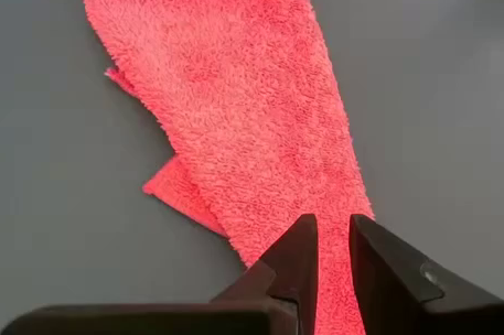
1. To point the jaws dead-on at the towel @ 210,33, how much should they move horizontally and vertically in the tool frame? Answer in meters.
left: 0.070 meters; up: 0.061 meters
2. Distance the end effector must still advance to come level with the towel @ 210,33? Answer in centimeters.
about 15.5 centimeters
